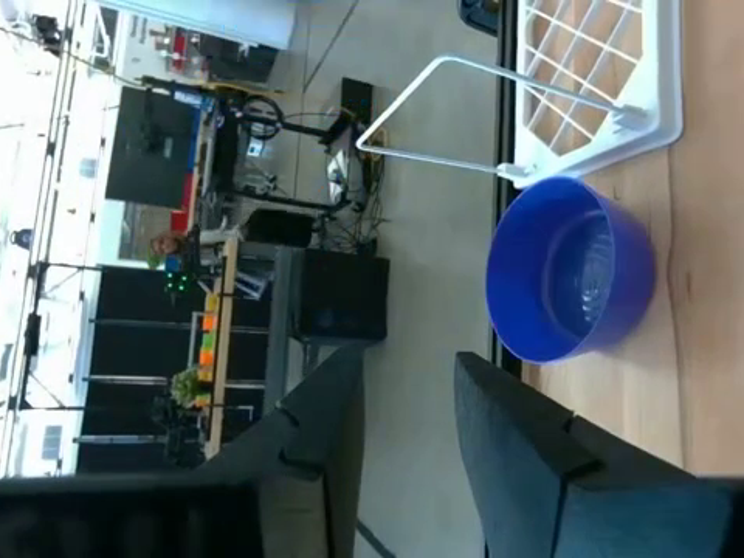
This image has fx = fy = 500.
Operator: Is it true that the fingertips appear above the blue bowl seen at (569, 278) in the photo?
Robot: no
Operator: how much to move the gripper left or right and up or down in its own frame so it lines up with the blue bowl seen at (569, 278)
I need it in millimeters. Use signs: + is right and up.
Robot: (134, -62)
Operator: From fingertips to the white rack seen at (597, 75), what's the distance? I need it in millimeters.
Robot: 314
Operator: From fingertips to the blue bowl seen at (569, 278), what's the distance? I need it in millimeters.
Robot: 282
